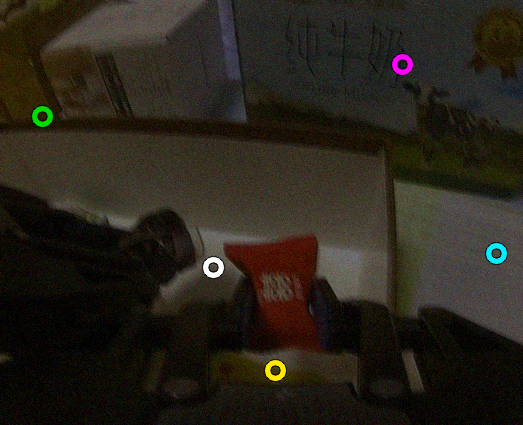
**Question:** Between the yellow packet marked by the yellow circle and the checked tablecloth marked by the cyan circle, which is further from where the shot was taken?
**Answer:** The checked tablecloth

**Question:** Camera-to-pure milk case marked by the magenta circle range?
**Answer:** 23 cm

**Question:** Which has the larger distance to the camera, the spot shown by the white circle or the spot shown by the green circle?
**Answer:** The spot shown by the green circle

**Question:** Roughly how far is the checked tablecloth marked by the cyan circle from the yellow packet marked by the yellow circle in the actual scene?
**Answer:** 21 cm

